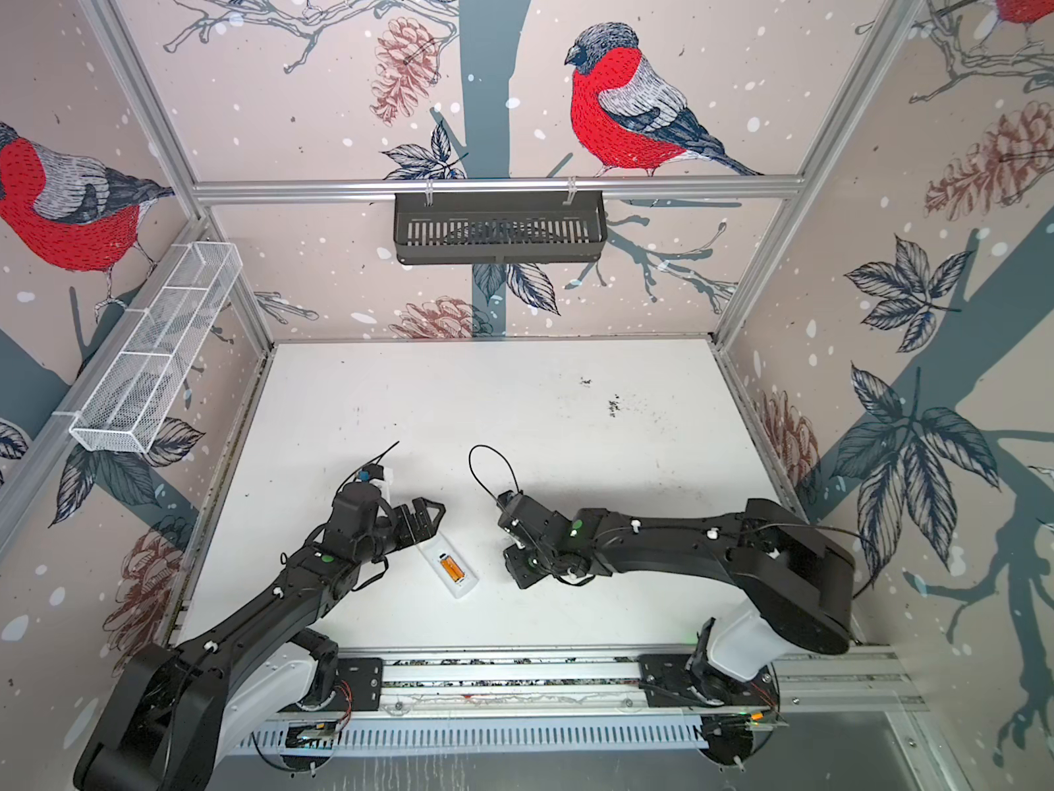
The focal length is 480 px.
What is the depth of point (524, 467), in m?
1.006
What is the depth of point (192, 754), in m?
0.407
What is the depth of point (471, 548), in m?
0.895
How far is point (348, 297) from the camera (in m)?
1.204
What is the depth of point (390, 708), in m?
0.732
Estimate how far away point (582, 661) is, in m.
0.780
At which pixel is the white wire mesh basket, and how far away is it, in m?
(125, 407), 0.724 m
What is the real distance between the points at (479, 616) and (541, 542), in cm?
26.0
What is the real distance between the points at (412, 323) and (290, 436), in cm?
41.8
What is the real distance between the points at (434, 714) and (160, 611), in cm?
53.9
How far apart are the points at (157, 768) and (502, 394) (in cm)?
86.1
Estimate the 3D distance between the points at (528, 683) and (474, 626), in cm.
11.9
